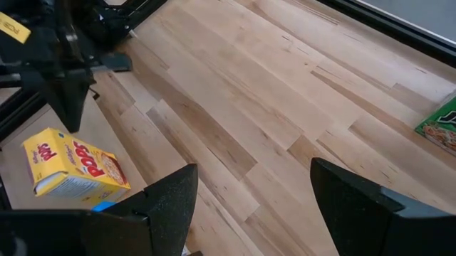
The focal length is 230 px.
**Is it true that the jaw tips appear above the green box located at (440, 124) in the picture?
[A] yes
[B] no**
[B] no

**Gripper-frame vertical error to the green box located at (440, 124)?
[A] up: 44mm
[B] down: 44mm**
[B] down: 44mm

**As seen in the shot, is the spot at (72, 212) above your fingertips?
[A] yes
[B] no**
[B] no

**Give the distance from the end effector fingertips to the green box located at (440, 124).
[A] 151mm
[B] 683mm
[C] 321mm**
[C] 321mm

